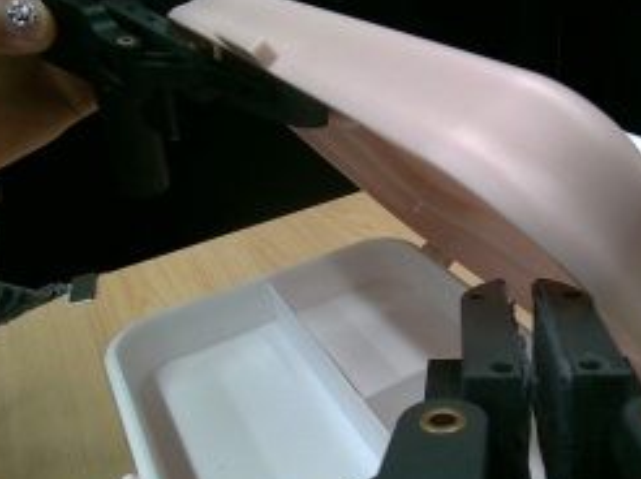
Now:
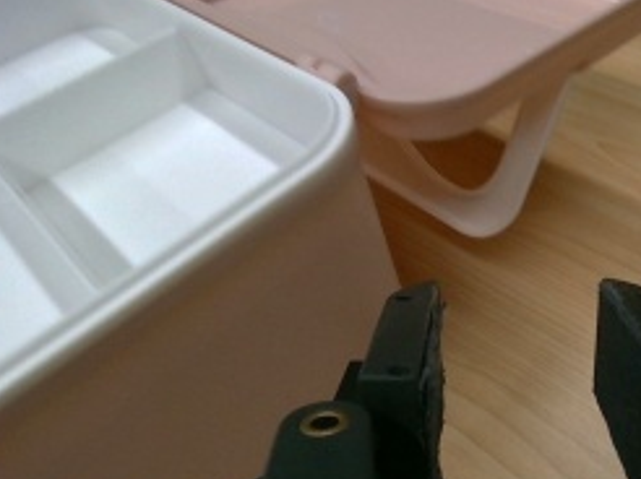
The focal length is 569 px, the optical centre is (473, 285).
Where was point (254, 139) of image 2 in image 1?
hidden
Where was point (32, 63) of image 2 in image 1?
[348, 305]
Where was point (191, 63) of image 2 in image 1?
hidden
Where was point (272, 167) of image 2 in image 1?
hidden
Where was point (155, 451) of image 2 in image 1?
out of view
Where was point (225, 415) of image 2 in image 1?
out of view
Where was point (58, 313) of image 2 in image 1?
out of view
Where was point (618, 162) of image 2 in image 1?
out of view
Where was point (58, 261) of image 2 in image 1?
out of view
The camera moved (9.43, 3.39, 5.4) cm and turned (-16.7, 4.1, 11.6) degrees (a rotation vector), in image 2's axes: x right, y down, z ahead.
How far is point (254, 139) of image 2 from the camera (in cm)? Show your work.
Match in image 1: hidden, so can't triangulate
Depth by eye ≈ 19.0 cm
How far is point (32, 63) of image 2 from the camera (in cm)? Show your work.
Match in image 1: (348, 305)
Lens distortion: small
With the camera's turn undone = (348, 305) rotated by (16.7, -4.1, -11.6) degrees = (290, 167)
Parallax in x = 290 − 32 = 258 px
Pixels from centre = 290 − 473 = -183 px
Depth = (focal length × move right − pixels from centre × move ahead) / parallax = (569 × 9.43 − (-183) × 5.4) / 258 = (5365.67 − (-988.2)) / 258 = 6353.87 / 258 = 24.6 cm
